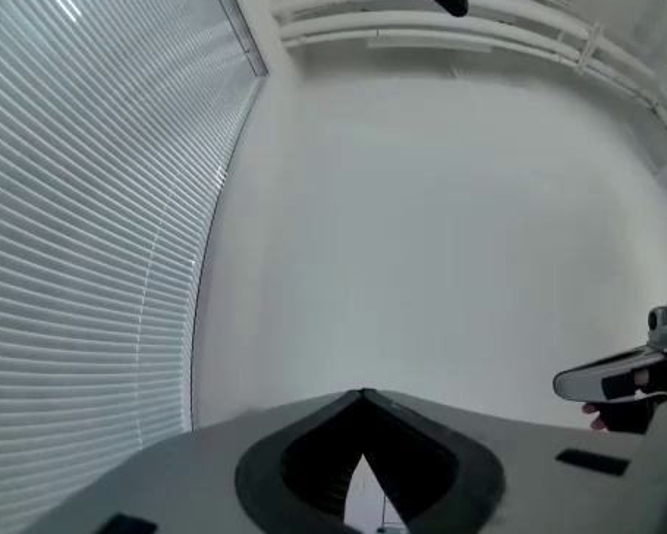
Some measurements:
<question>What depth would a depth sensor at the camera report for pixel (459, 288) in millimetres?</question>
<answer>713 mm</answer>
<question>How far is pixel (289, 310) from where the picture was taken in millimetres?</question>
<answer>813 mm</answer>
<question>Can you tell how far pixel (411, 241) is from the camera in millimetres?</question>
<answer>805 mm</answer>
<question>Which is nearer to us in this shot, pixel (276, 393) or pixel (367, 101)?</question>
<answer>Pixel (276, 393)</answer>
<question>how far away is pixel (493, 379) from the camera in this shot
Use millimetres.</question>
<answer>587 mm</answer>
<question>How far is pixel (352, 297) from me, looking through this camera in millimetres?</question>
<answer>781 mm</answer>
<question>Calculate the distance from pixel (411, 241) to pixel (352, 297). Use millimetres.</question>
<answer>307 mm</answer>
